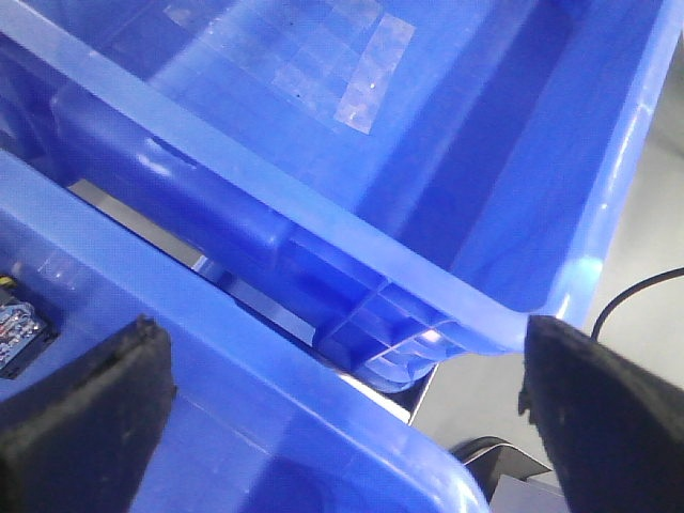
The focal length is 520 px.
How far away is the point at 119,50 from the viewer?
1.227ft

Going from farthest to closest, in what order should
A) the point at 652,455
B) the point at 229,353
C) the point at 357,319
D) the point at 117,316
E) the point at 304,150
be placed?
1. the point at 304,150
2. the point at 357,319
3. the point at 117,316
4. the point at 229,353
5. the point at 652,455

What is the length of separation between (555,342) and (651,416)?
0.02 meters

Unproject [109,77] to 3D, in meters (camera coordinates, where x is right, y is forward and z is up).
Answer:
(-0.084, 0.189, 0.056)

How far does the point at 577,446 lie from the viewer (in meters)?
0.09

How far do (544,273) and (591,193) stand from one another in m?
0.04

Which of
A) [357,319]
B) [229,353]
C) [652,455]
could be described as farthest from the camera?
[357,319]

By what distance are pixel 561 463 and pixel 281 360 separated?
0.09m

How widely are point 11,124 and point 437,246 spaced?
0.27 m

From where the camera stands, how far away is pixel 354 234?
0.611ft

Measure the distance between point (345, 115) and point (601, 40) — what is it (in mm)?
187

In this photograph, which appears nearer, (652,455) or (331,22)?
(652,455)

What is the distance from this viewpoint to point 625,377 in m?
0.08

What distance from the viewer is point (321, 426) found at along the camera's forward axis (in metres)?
0.17

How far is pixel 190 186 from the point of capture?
19.8 centimetres

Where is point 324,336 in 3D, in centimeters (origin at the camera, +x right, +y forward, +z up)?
(-1.1, 30.0, -5.9)

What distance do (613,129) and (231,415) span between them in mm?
229

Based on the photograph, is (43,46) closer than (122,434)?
No

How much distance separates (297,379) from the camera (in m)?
0.16

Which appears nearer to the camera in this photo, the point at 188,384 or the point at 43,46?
the point at 43,46

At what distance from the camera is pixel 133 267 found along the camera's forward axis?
0.17 metres

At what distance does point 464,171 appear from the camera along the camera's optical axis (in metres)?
0.40

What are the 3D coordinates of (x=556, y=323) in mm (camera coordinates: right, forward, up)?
(39, 96, -16)
